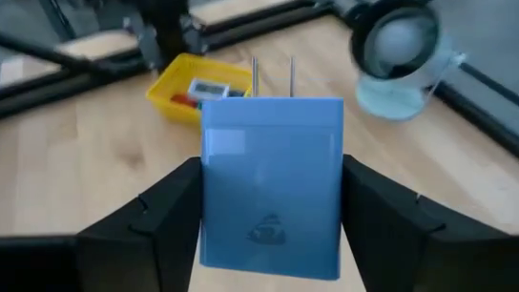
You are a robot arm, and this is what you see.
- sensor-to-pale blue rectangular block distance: 9.1 cm
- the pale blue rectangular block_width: 4.1 cm
